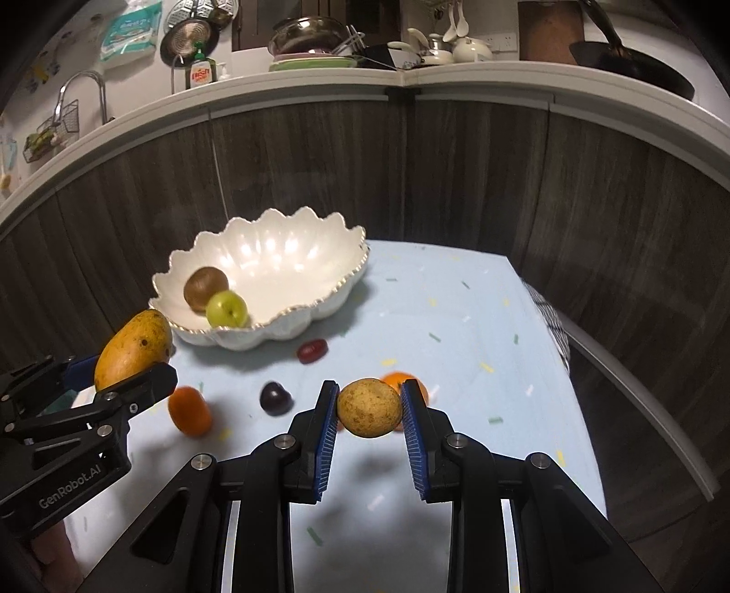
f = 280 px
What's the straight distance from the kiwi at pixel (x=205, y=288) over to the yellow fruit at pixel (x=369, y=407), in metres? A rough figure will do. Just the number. 0.29
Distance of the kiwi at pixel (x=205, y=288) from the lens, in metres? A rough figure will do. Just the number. 0.30
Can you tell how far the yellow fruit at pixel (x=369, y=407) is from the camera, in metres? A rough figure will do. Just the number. 0.10
